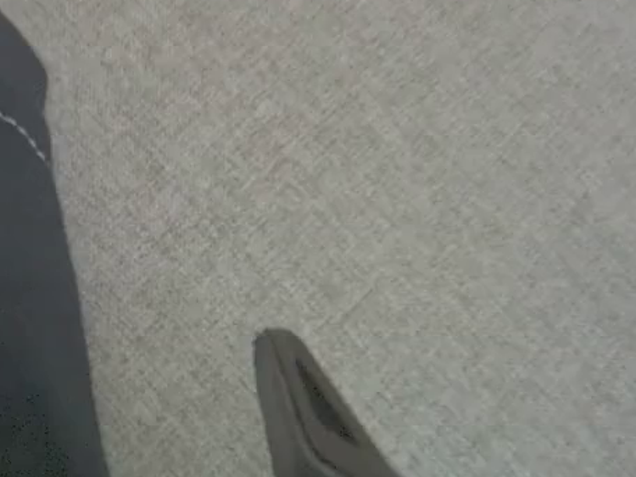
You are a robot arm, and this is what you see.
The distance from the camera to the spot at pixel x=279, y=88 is 6.2 in.
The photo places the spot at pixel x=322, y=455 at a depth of 3.3 in.
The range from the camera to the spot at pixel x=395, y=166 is 6.3 in.
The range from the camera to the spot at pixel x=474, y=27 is 7.4 in.
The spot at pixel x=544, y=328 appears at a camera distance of 6.4 in.
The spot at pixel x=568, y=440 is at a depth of 6.1 in.
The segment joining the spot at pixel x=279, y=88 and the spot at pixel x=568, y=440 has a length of 3.6 in.
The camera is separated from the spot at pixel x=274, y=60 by 6.2 in.
